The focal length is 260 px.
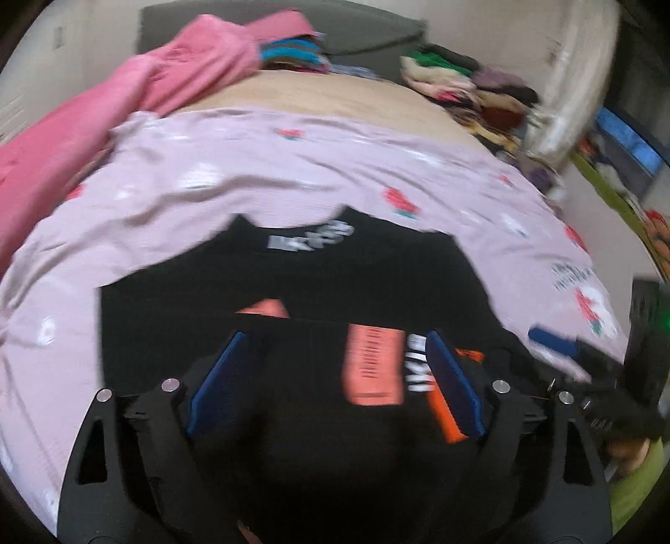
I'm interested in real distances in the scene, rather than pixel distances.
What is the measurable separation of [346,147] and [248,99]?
479mm

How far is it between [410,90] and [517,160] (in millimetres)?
883

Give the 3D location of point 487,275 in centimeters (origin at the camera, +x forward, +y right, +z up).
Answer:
(31.5, 21.3, -1.3)

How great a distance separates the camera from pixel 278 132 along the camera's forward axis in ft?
1.517

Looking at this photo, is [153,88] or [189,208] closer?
[189,208]

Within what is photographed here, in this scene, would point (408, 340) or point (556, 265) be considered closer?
point (408, 340)

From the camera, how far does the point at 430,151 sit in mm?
556

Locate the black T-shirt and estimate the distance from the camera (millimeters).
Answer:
(335, 275), 244 millimeters

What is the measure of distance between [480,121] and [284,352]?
1858 mm

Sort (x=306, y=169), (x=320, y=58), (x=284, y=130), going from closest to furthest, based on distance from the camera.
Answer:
(x=306, y=169) < (x=284, y=130) < (x=320, y=58)

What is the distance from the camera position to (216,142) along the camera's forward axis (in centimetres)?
37.1

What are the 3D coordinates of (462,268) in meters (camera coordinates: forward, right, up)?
(0.288, 0.155, -0.002)

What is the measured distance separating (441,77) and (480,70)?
40.2cm

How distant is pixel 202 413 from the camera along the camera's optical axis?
6.3 centimetres

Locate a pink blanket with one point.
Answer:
[84, 125]

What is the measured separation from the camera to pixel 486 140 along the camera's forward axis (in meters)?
1.389

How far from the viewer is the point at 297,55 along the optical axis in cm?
109.1

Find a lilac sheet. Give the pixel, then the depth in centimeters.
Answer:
[251, 167], 33.8 centimeters

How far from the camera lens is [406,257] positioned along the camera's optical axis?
28.1 centimetres

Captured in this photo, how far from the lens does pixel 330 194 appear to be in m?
0.346
